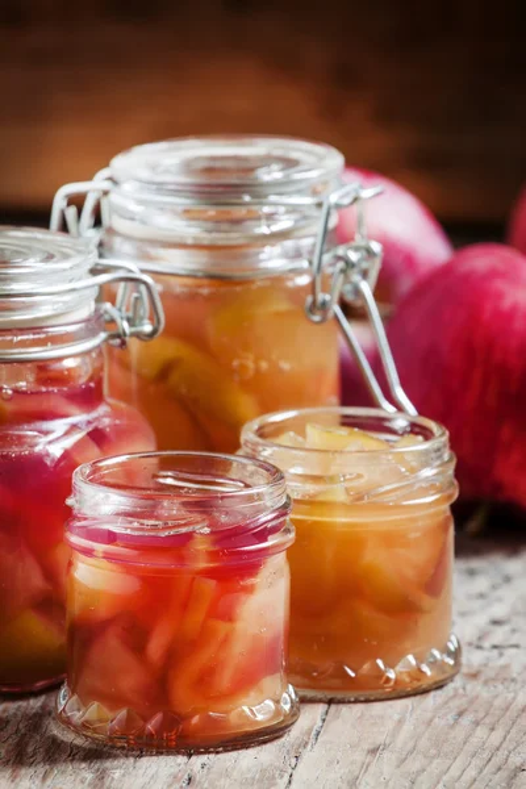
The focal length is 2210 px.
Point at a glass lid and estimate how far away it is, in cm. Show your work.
Pixel: (229, 167)
Edge pixels: (111, 170), (342, 167)
Size in the image = sqrt((342 - 111)**2 + (170 - 167)**2) = 231 px
Physical size ~ 6.8 cm
Depth = focal length * physical size / size in the image = 2210 * 6.8 / 231 = 65.1 cm
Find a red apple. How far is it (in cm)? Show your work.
Pixel: (397, 234)
Edge pixels: (357, 167), (420, 279)
Size in the image = sqrt((420 - 357)**2 + (279 - 167)**2) = 129 px
Physical size ~ 4.6 cm
Depth = focal length * physical size / size in the image = 2210 * 4.6 / 129 = 78.8 cm
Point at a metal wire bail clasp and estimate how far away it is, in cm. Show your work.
Pixel: (355, 291)
Edge pixels: (332, 193), (384, 409)
Size in the image = sqrt((384 - 332)**2 + (409 - 193)**2) = 222 px
Physical size ~ 6.5 cm
Depth = focal length * physical size / size in the image = 2210 * 6.5 / 222 = 64.7 cm
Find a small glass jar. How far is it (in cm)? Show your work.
Pixel: (222, 279)
Edge pixels: (215, 137), (228, 450)
Size in the image = sqrt((228 - 215)**2 + (450 - 137)**2) = 313 px
Physical size ~ 8.8 cm
Depth = focal length * physical size / size in the image = 2210 * 8.8 / 313 = 62.1 cm
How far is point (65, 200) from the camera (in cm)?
64.7
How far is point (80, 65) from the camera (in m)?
0.972
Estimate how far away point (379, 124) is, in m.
0.986
